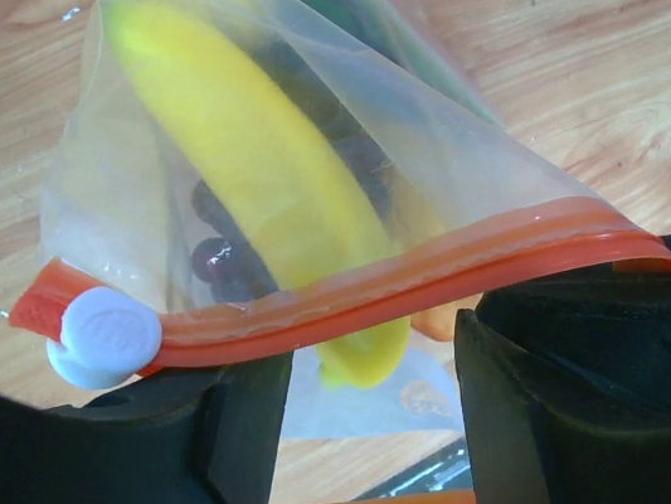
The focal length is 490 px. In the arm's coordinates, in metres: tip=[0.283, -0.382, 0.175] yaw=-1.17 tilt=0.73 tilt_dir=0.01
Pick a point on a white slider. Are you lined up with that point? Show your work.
White slider: at (111, 335)
Where the gripper would land if it went straight down: (290, 232)
Gap right in the picture ≈ -0.063 m
Gap up in the picture ≈ 0.015 m, ignoring height (the point only appears below the landing spot because of the viewpoint)
Picture right, in the arm's axes = (cos(yaw), sin(yaw)) = (cos(-1.17), sin(-1.17)) = (0.390, -0.921)
Picture up, in the arm's axes = (-sin(yaw), cos(yaw)) = (0.921, 0.390)
Move = gap right × picture right + gap up × picture up = -0.063 × (0.390, -0.921) + 0.015 × (0.921, 0.390) = (-0.011, 0.064) m
Target = tip + move = (0.283, -0.382) + (-0.011, 0.064) = (0.272, -0.318) m
Distance to move = √((-0.011)² + 0.064²) = 0.065 m
Lined up (within 0.02 m)? 0.065 ≥ 0.02, so no
